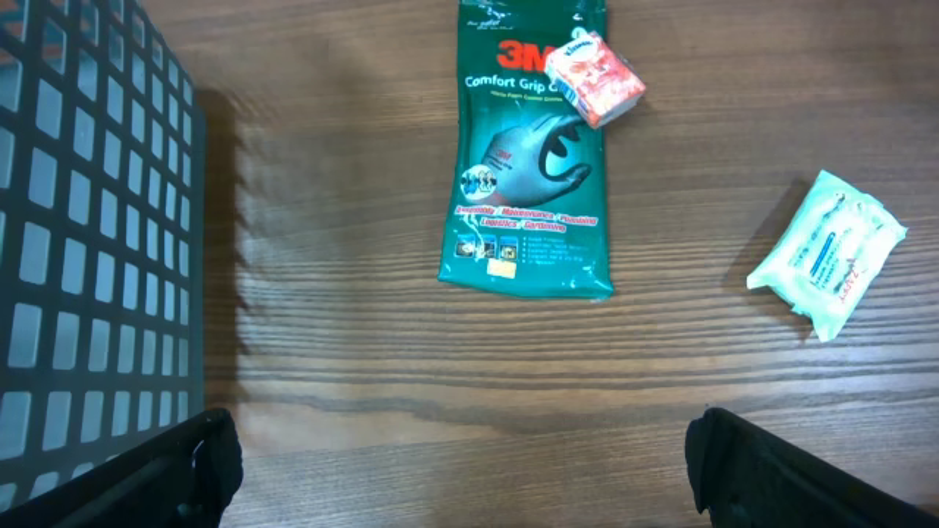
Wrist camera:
Along its own axes, the gripper should go toward the grey basket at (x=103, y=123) by 20.6 centimetres to the left and 2.7 centimetres up.
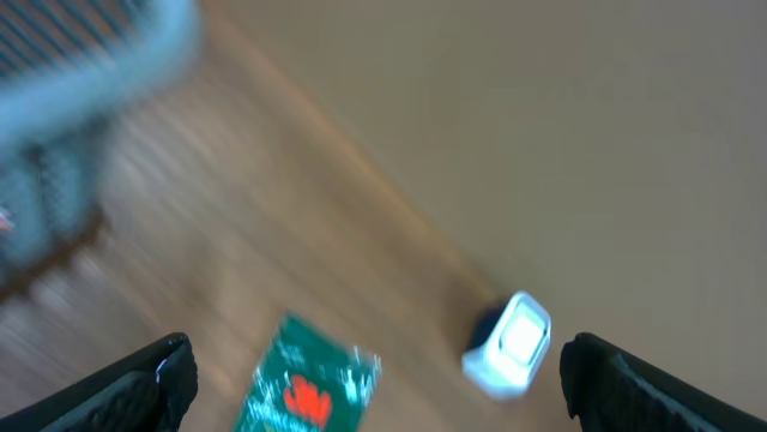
Along its own axes, the gripper should go toward the grey basket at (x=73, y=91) by 13.7 centimetres to the left and 4.7 centimetres up.
